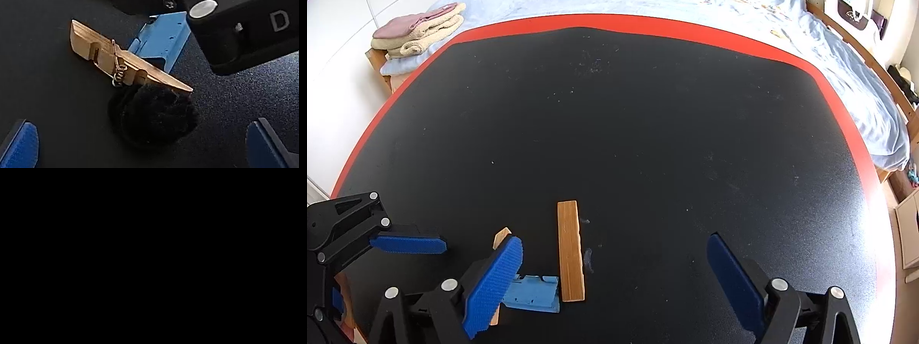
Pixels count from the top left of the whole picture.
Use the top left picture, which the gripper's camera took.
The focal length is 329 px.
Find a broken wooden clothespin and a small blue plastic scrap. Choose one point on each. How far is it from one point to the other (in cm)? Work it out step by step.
Broken wooden clothespin: at (122, 56), depth ≈ 14.0 cm
Small blue plastic scrap: at (157, 46), depth ≈ 15.5 cm
Offset across the image ≈ 1.6 cm
Depth offset = 15.5 − 14.0 = 1.5 cm
Distance = √(offset across the image² + depth offset²) = √(1.6² + 1.5²) = 2.2 cm
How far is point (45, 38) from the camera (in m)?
0.159
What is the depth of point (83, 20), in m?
0.169
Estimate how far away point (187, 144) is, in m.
0.137
